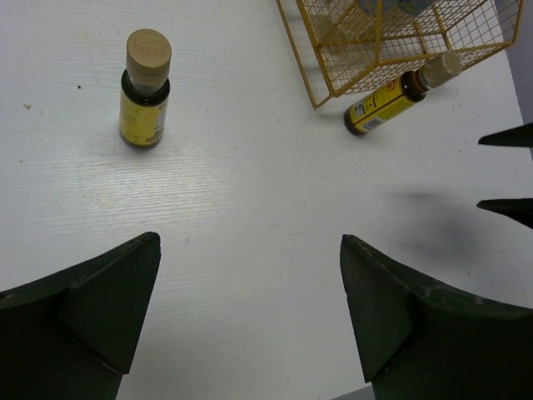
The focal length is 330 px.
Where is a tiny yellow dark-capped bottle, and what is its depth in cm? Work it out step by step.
Location: (145, 82)
Opposite edges: (121, 87), (169, 89)
Apparent span = √((169 - 121)² + (89 - 87)²) = 48 px
Actual span ≈ 3.5 cm
Distance = focal length × actual span / apparent span = 330 × 3.5 / 48 = 24.1 cm
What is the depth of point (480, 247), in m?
0.510
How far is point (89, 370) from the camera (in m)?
0.091
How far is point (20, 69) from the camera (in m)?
0.313
